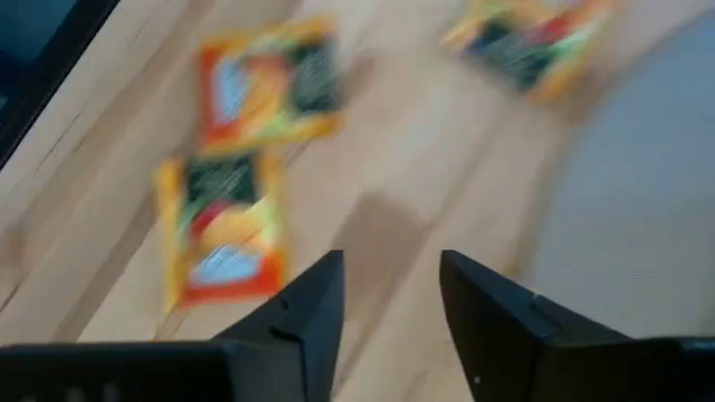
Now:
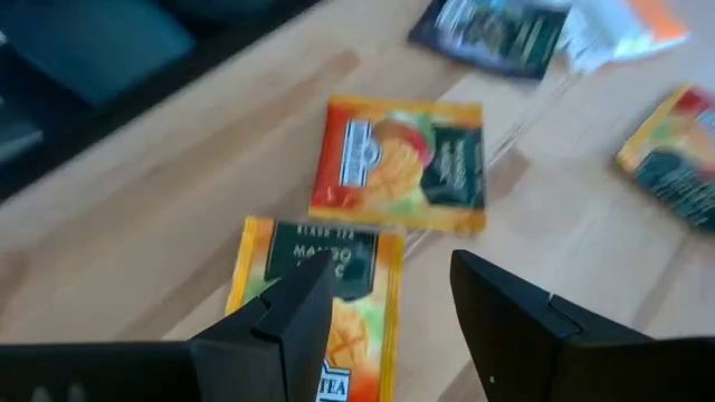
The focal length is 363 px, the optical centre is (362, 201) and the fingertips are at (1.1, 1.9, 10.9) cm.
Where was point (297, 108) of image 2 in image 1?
[175, 55]
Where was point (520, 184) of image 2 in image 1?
[367, 83]
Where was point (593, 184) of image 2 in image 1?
[430, 68]
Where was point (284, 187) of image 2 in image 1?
[182, 130]
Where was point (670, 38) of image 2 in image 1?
out of view
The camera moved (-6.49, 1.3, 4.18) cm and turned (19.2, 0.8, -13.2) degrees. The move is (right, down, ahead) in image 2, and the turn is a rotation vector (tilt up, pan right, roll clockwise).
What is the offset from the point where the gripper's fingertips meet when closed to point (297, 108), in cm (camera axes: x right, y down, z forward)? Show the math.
Same point in image 1: (175, 55)
Lens distortion: small
With the camera's turn undone = (175, 55) rotated by (-19.2, -0.8, 13.2) degrees = (207, 147)
Parallax in x = 207 - 297 = -90 px
Pixels from centre = 207 - 362 = -155 px
Depth = (focal length * move right - pixels from centre * move ahead) / parallax = (363 * (-6.49) - (-155) * 4.18) / (-90) = (-2355.87 - (-647.9)) / (-90) = -1707.97 / (-90) = 19.0 cm
Right of the camera = (x - centre x) * depth / focal length = (297 - 362) * 19.0 / 363 = -3.4 cm
Down from the camera = (y - centre y) * depth / focal length = (108 - 201) * 19.0 / 363 = -4.9 cm
Offset = (right, down, depth) - fingertips = (-3.4, -4.9, 19.0) - (1.1, 1.9, 10.9) = (-4.5, -6.8, 8.1) cm
Would the fingertips close on that exact spot? no
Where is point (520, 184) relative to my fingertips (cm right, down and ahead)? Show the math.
Same point in image 1: (367, 83)
Lens distortion: small
With the camera's turn undone = (367, 83) rotated by (-19.2, -0.8, 13.2) degrees = (374, 211)
Parallax in x = 374 - 520 = -146 px
Pixels from centre = 374 - 362 = 12 px
Depth = (focal length * move right - pixels from centre * move ahead) / parallax = (363 * (-6.49) - 12 * 4.18) / (-146) = (-2355.87 - 50.16) / (-146) = -2406.03 / (-146) = 16.5 cm
Right of the camera = (x - centre x) * depth / focal length = (520 - 362) * 16.5 / 363 = 7.2 cm
Down from the camera = (y - centre y) * depth / focal length = (184 - 201) * 16.5 / 363 = -0.8 cm
Offset = (right, down, depth) - fingertips = (7.2, -0.8, 16.5) - (1.1, 1.9, 10.9) = (6.1, -2.7, 5.6) cm
Would the fingertips close on that exact spot? no
